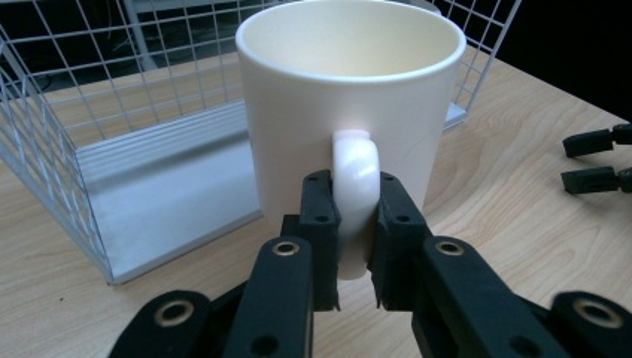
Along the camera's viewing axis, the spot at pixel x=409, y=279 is 3.1 inches out.
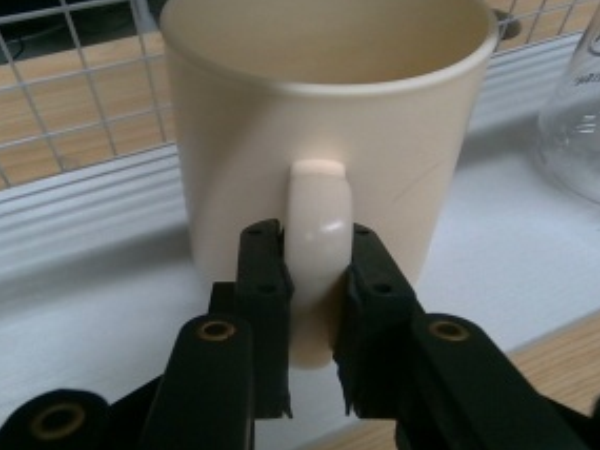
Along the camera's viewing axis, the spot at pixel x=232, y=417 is 2.1 inches out.
